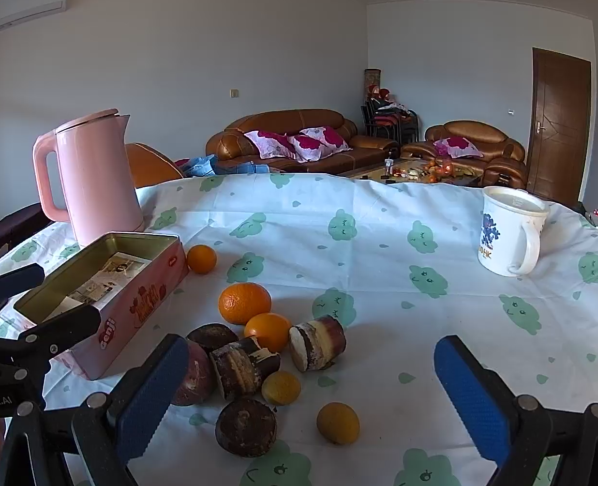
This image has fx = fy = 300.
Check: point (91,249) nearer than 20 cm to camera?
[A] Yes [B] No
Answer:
B
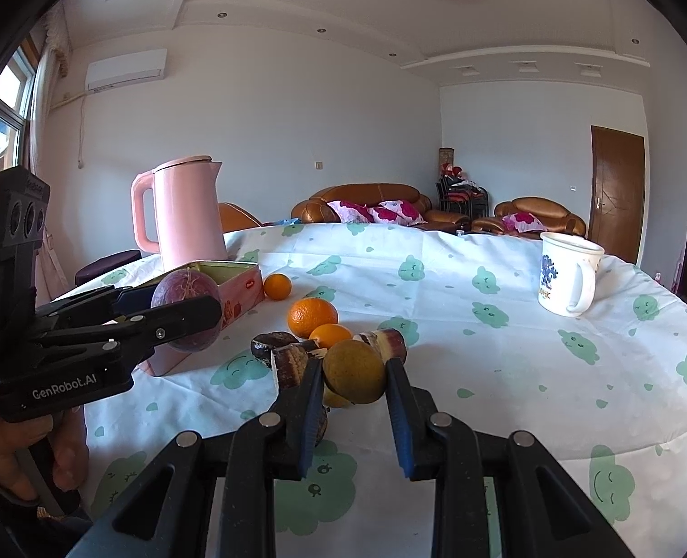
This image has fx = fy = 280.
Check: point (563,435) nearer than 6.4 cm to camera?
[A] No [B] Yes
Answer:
A
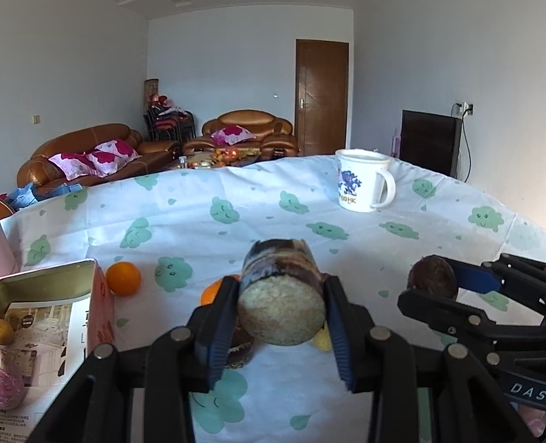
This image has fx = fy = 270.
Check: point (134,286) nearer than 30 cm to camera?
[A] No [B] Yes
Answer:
B
